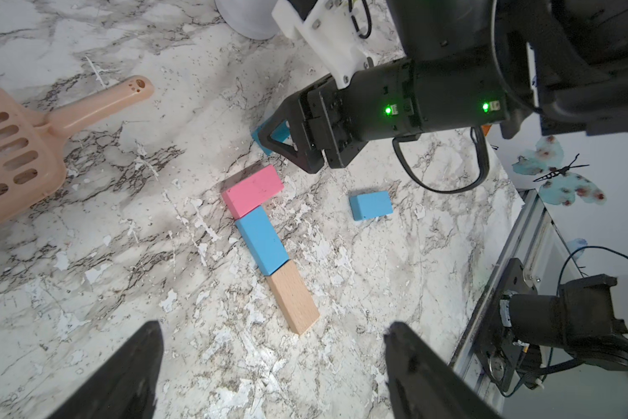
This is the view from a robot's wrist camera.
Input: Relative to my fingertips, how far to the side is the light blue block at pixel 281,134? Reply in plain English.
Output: Looks like 0.4 inches right.
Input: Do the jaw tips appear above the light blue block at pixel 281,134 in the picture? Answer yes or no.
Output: No.
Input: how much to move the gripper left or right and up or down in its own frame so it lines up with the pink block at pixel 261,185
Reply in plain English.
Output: You'd move 0.4 inches left and 2.2 inches down.
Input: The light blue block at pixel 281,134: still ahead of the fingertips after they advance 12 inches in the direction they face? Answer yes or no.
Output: no
